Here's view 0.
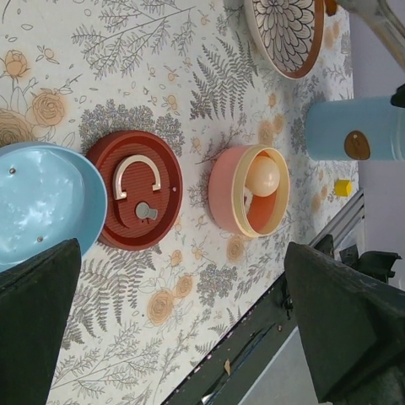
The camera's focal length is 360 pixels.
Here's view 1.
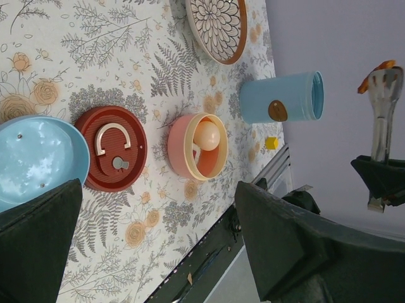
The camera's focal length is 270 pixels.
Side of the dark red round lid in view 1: left.
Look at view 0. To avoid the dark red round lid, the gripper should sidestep right.
